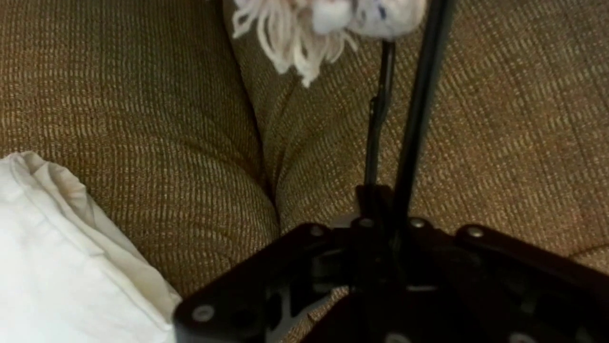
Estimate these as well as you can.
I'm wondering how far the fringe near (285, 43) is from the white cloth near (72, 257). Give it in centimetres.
Approximately 16.1 cm
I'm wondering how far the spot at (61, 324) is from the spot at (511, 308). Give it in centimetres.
Approximately 22.5 cm
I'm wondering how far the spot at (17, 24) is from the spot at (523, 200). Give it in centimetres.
Approximately 38.2 cm
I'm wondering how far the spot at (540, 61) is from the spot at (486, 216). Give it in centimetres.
Approximately 9.7 cm
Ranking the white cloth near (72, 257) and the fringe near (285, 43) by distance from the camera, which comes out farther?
The white cloth
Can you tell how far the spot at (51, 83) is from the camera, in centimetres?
Approximately 25.3 cm
